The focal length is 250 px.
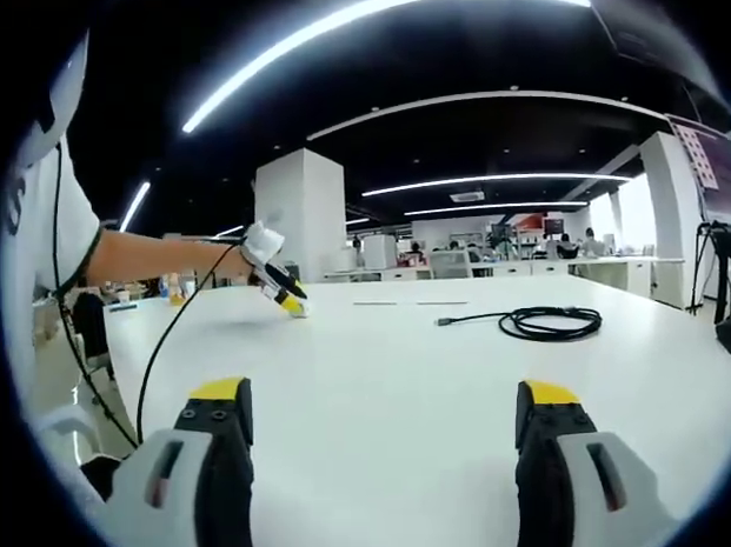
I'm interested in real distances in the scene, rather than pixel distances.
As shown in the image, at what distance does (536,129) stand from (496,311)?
4049mm

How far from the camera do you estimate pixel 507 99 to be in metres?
2.208

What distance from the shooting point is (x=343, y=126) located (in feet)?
9.780

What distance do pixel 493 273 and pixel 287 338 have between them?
2.518 metres

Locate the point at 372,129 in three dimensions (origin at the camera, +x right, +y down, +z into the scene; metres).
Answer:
(0.074, -2.151, 3.268)

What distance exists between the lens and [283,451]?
0.121 m

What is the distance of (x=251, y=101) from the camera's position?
7.191 ft

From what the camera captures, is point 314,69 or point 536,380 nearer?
point 536,380

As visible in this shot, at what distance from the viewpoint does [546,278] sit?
84.6 centimetres

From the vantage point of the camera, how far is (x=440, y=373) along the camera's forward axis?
0.221 meters

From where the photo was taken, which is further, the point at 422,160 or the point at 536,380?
the point at 422,160

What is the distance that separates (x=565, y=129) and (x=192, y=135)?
561.9 centimetres

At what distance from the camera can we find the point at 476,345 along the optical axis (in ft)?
0.923

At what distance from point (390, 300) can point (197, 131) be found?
3586 mm

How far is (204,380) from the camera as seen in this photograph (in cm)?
21.4

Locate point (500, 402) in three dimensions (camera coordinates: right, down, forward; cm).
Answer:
(10.2, 9.9, 15.0)

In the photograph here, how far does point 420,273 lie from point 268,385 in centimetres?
265.3

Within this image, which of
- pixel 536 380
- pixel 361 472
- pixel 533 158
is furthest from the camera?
pixel 533 158

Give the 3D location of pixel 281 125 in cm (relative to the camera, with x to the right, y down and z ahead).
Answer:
(-117.9, -202.5, 282.3)

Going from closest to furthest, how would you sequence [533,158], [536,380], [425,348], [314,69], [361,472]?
[361,472]
[536,380]
[425,348]
[314,69]
[533,158]

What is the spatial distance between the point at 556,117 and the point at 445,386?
4124 mm

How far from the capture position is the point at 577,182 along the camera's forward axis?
4.185 metres

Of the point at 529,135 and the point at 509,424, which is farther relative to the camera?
the point at 529,135
